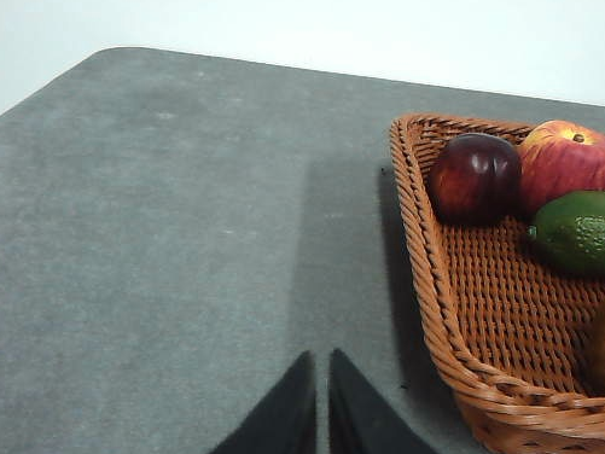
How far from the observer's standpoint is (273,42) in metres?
0.694

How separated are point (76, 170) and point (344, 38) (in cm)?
39.5

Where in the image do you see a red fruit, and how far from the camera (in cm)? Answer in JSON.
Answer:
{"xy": [568, 162], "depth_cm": 35.7}

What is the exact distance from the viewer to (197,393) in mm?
255

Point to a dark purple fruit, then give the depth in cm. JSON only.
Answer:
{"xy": [473, 176], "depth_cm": 35.9}

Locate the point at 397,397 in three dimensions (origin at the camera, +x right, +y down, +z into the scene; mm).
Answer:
(46, 82, 262)

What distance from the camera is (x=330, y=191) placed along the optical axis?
434 mm

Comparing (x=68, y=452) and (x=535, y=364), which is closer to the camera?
(x=68, y=452)

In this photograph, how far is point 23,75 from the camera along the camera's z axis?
728 mm

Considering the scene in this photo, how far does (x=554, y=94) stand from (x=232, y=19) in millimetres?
423

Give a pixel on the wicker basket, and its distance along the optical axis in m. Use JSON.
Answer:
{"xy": [507, 397], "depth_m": 0.191}

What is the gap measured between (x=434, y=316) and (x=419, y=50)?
0.541 metres

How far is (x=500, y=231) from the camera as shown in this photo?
1.277 feet

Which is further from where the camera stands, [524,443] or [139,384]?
[139,384]

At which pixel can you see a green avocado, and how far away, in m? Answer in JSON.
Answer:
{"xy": [598, 232], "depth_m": 0.319}

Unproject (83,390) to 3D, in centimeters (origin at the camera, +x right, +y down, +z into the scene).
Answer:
(-9.8, 7.4, 25.1)

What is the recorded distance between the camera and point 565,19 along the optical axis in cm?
65.5

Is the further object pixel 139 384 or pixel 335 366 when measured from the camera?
pixel 139 384

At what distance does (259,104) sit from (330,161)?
140 mm

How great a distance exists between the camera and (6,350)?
267 mm

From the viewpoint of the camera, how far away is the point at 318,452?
23.3 centimetres
